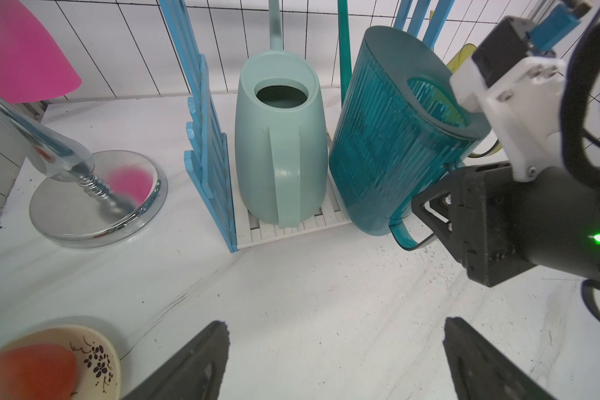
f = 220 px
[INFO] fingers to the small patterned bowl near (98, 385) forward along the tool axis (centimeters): 5.7
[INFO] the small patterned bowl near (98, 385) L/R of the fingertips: left
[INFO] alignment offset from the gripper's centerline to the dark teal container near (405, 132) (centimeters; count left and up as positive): -7.1, 4.8
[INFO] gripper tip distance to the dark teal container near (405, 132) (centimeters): 16.5
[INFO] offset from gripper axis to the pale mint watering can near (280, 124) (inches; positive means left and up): 1.7, 2.0
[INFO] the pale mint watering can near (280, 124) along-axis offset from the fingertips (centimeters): 16.0
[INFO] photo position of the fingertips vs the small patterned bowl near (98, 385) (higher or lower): higher
